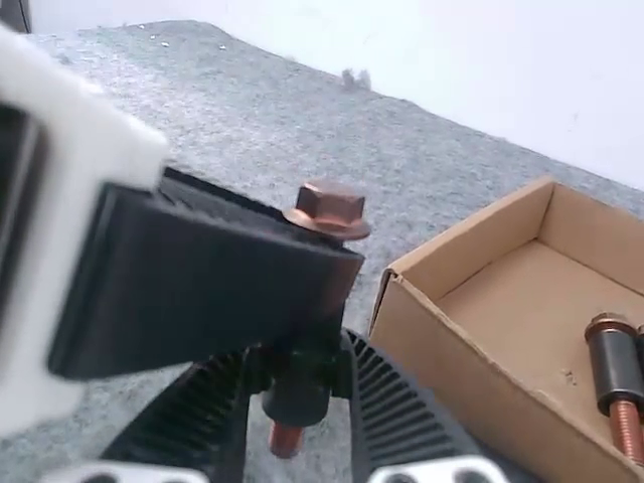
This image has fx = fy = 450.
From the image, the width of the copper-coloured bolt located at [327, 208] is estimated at 16 millimetres.
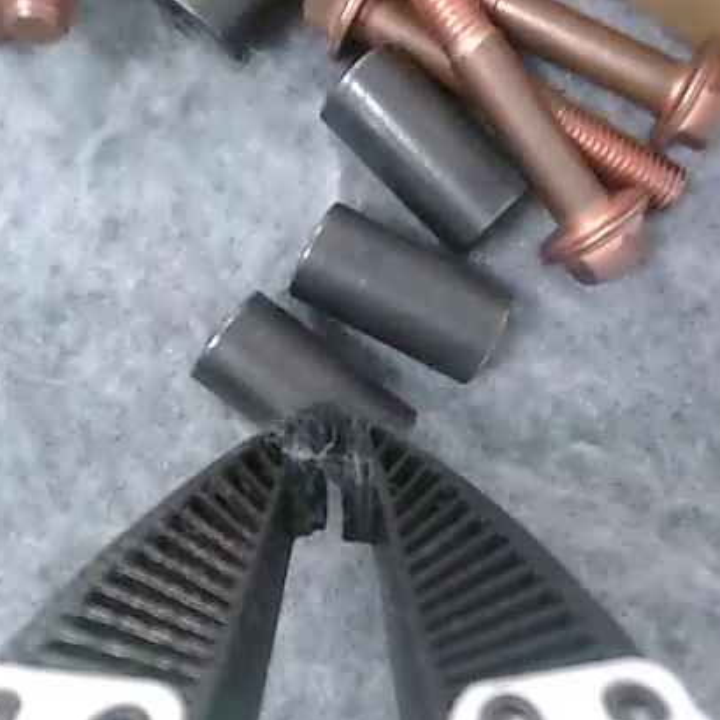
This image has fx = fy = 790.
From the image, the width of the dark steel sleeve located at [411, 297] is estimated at 17 millimetres.
